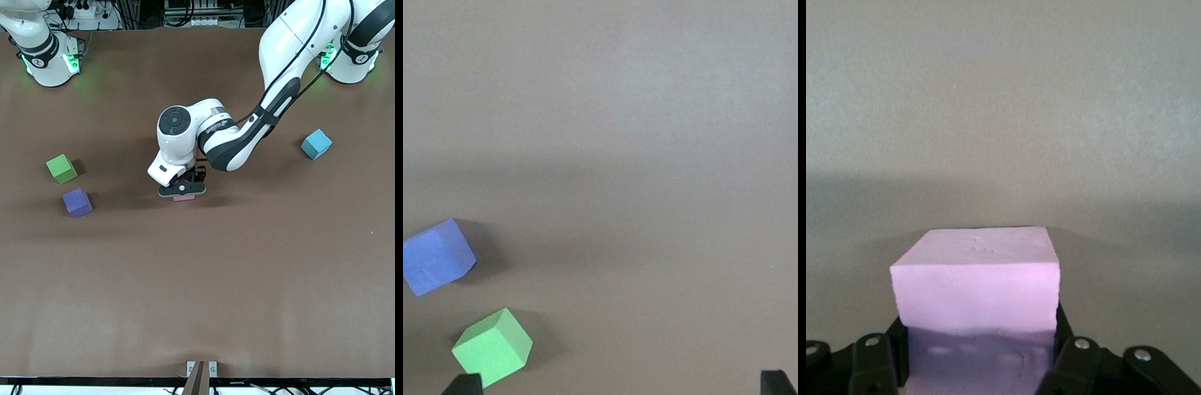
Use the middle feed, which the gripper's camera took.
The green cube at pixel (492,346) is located 0.420 m from the end effector's fingertips.
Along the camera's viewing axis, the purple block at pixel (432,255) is 0.509 m out.
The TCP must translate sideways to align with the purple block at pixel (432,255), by 0.228 m to the left.
